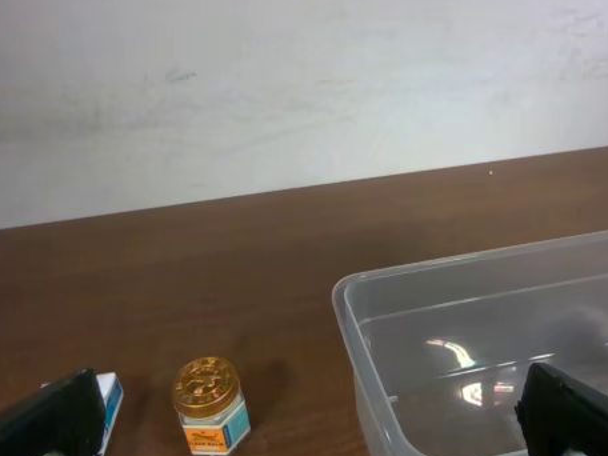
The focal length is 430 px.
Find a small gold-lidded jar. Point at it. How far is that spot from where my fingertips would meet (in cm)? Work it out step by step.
Where the fingertips would meet: at (311, 389), depth ≈ 9.5 cm
Small gold-lidded jar: at (210, 402), depth ≈ 24.6 cm
Forward = object depth - fingertip depth = 24.6 - 9.5 = 15.1 cm
Right of the fingertips ≈ -6.0 cm
Down from the fingertips ≈ 6.1 cm
Straight-line distance = sqrt(forward^2 + right^2 + down^2) = sqrt(15.1^2 + (-6.0)^2 + 6.1^2) = 17.4 cm
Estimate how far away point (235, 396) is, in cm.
25.8
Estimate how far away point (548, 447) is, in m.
0.09
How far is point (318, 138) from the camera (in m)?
0.60
